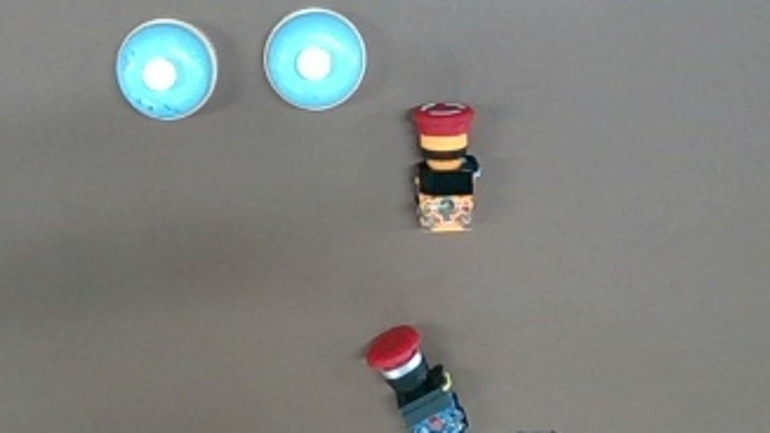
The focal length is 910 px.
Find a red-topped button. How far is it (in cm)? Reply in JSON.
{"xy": [392, 351], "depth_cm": 58.1}
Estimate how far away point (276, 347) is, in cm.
61.3
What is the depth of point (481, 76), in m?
0.578
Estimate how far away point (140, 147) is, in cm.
59.6
